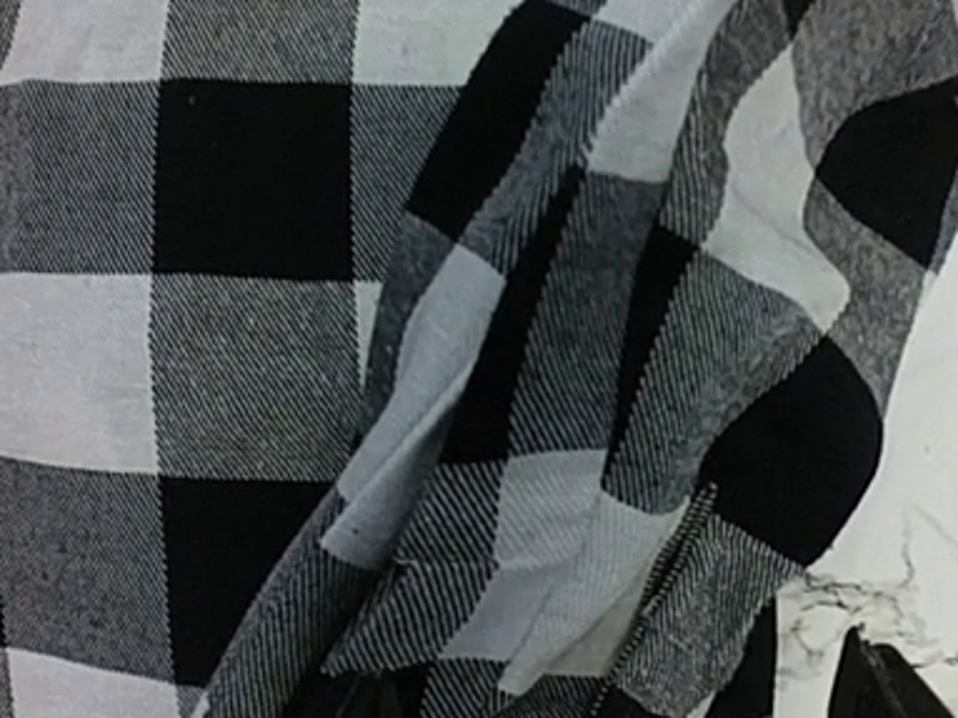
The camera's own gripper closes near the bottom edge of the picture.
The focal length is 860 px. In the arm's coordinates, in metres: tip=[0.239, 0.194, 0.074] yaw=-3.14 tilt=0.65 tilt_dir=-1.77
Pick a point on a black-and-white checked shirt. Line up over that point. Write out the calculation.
Black-and-white checked shirt: pixel (396, 146)
Going straight down, the gripper lands at: (569, 658)
Gap right in the picture ≈ -0.029 m
Gap up in the picture ≈ 0.089 m
Picture right, in the arm's axes = (cos(yaw), sin(yaw)) = (cos(-3.14), sin(-3.14)) = (-1.000, -0.002)
Picture up, in the arm's axes = (-sin(yaw), cos(yaw)) = (0.002, -1.000)
Move = gap right × picture right + gap up × picture up = -0.029 × (-1.000, -0.002) + 0.089 × (0.002, -1.000) = (0.029, -0.089) m
Goal = tip + move = (0.239, 0.194) + (0.029, -0.089) = (0.268, 0.105) m
Distance to move = √(0.029² + (-0.089)²) = 0.094 m
Lined up before moving (within 0.02 m)? 0.094 ≥ 0.02, so no
